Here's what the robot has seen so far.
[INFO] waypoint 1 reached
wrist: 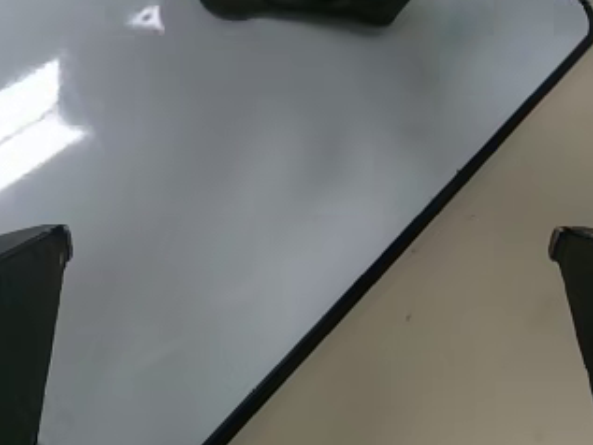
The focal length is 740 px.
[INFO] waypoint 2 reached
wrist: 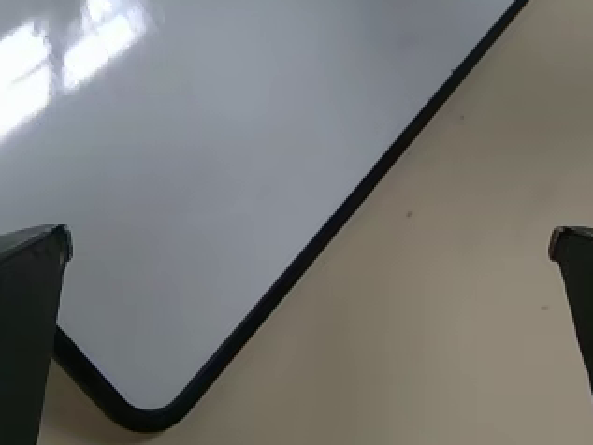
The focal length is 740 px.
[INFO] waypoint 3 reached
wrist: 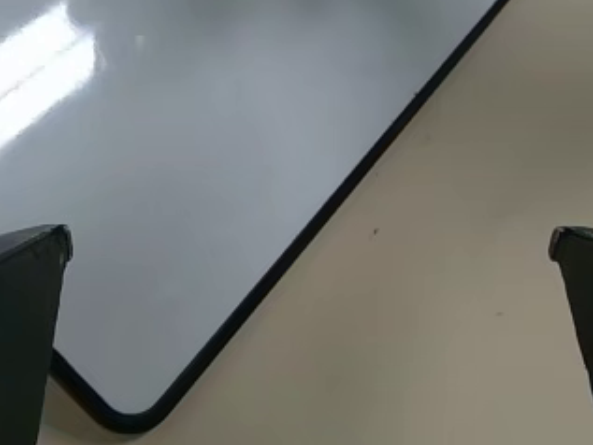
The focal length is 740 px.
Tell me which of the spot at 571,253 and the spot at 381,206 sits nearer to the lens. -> From the camera's viewpoint, the closer of the spot at 571,253 and the spot at 381,206 is the spot at 571,253.
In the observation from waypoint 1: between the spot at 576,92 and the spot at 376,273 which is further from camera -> From the camera's viewpoint, the farther of the spot at 576,92 and the spot at 376,273 is the spot at 576,92.
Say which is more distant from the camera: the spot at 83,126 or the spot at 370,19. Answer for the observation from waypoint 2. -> Of the spot at 83,126 and the spot at 370,19, the camera is farther from the spot at 370,19.
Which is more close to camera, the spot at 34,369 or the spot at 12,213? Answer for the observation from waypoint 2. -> The nearer to the camera, of the spot at 34,369 and the spot at 12,213, is the spot at 34,369.
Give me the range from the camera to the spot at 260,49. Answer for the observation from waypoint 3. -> Measured from the camera, the spot at 260,49 is 23.1 cm away.
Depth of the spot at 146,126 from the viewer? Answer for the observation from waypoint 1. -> The spot at 146,126 sits 19.3 cm from the camera.
